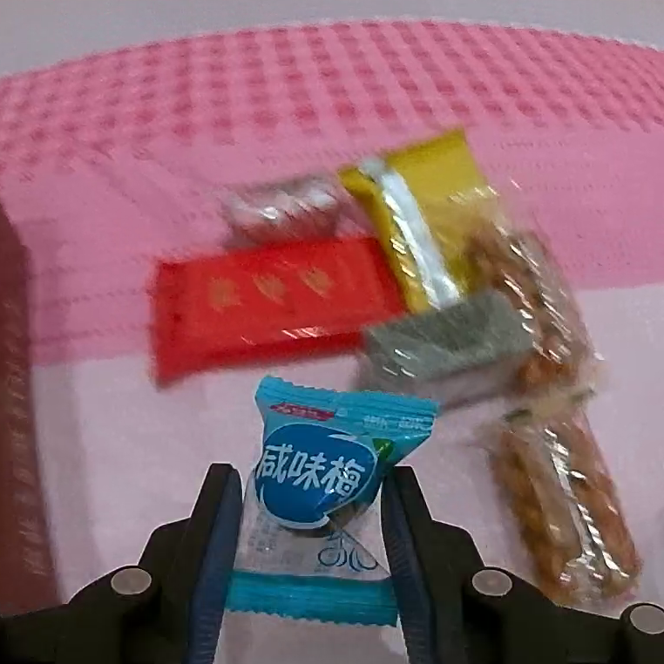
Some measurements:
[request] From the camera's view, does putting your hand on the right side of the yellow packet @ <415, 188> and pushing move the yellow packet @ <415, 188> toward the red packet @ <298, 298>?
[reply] yes
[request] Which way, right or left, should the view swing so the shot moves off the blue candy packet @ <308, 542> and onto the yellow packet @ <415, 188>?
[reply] right
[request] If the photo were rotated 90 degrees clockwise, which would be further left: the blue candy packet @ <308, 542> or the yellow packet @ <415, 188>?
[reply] the blue candy packet
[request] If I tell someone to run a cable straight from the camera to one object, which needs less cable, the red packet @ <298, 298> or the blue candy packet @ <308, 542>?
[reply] the blue candy packet
